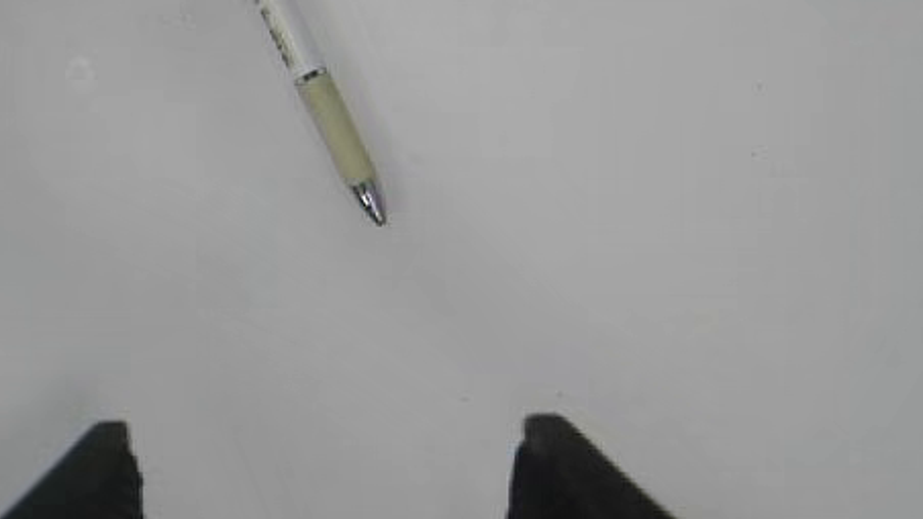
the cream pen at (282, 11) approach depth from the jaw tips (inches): 9.0
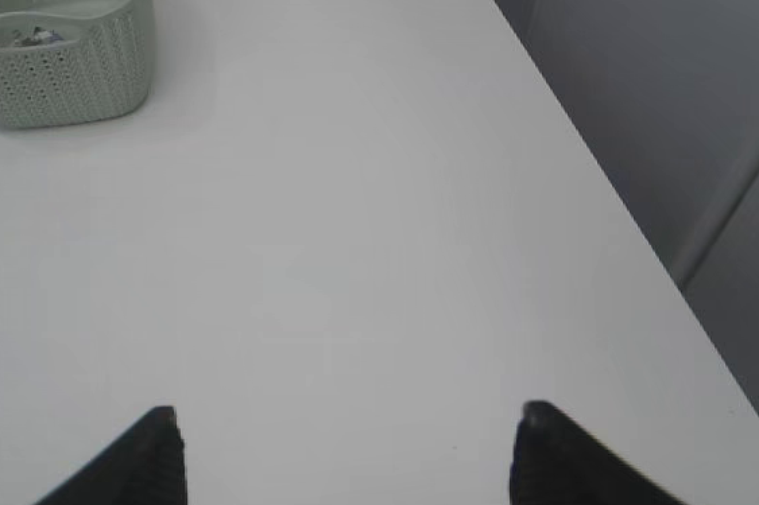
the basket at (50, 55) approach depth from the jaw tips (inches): 15.1
